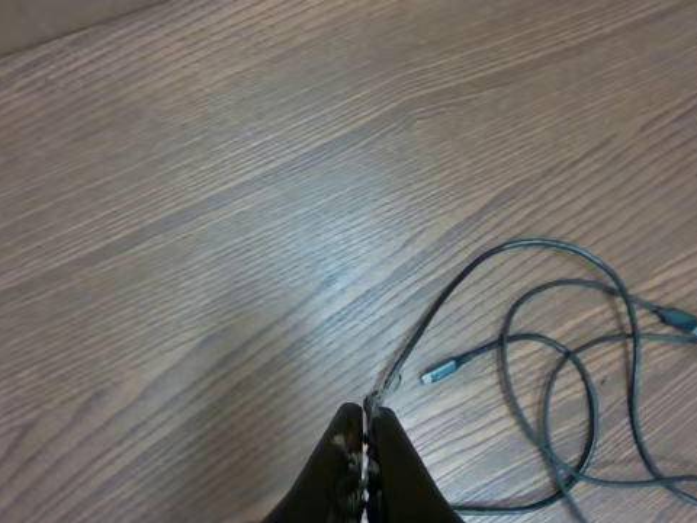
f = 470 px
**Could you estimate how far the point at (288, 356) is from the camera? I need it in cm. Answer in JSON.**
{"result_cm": 34.7}

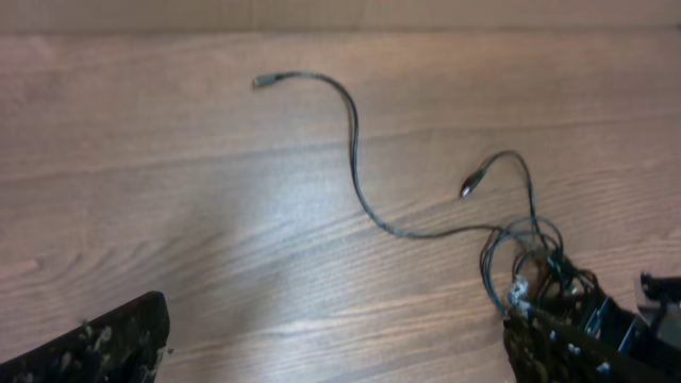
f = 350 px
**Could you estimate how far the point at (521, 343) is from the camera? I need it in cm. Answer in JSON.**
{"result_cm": 8.8}

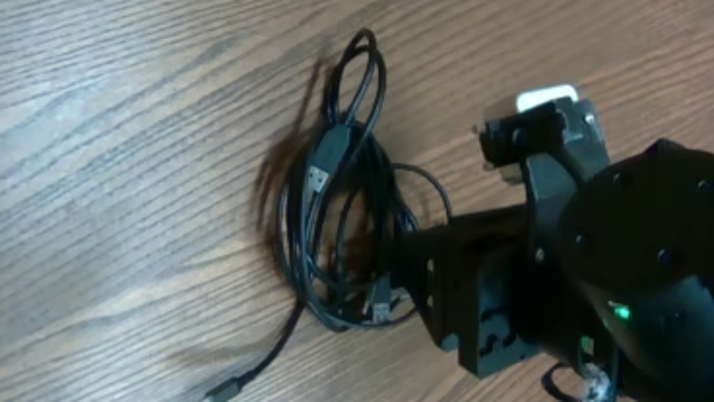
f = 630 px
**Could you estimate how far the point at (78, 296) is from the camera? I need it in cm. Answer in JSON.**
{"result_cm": 34.6}

